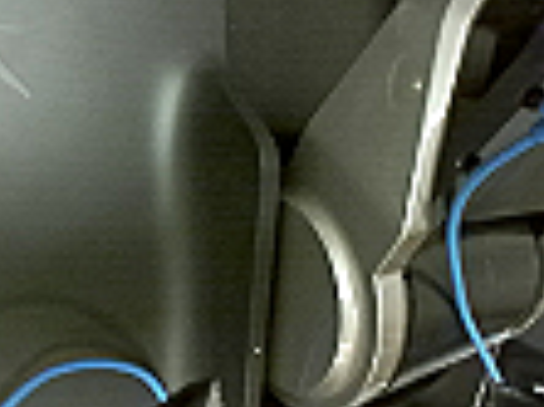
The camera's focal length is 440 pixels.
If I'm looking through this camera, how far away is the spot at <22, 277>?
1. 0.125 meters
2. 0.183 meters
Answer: 2
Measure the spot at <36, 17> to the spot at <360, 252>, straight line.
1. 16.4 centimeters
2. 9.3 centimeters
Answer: 1
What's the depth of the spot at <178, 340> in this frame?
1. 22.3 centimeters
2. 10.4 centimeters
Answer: 1
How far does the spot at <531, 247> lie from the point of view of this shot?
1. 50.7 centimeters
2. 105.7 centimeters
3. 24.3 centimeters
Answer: 3
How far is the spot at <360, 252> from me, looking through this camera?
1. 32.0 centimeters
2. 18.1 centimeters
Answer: 2
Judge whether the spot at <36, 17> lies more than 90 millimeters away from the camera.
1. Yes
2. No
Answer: 1
